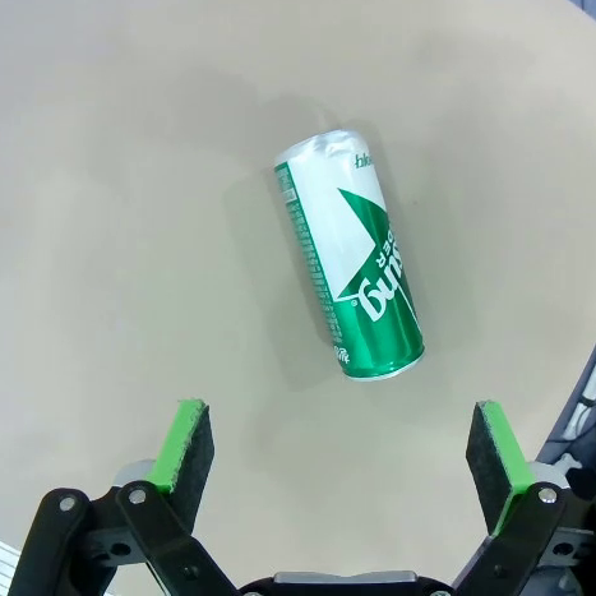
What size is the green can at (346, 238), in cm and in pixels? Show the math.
Actual size ~ 13.6 cm
Opposite edges: (314, 137), (390, 377)
Size in the image = sqrt((390 - 314)**2 + (377 - 137)**2) = 252 px
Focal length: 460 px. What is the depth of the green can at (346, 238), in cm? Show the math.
Depth = focal length * actual size / size in the image = 460 * 13.6 / 252 = 24.8 cm
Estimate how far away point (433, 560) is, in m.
0.351
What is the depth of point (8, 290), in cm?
25.2
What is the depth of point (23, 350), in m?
0.261
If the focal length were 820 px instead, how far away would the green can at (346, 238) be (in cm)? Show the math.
Depth = focal length * actual size / size in the image = 820 * 13.6 / 252 = 44.3 cm
